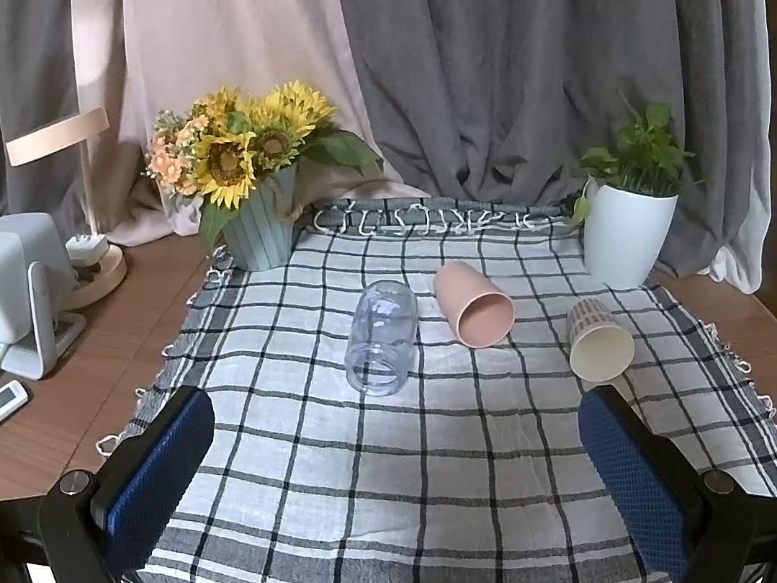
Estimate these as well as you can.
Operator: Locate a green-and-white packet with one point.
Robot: no green-and-white packet visible
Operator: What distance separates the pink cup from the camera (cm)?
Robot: 52.5 cm
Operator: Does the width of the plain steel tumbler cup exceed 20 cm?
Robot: not found
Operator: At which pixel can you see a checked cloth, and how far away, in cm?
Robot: (402, 467), 36.6 cm
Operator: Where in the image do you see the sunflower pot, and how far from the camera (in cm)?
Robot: (258, 236), 63.3 cm
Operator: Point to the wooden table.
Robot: (114, 352)
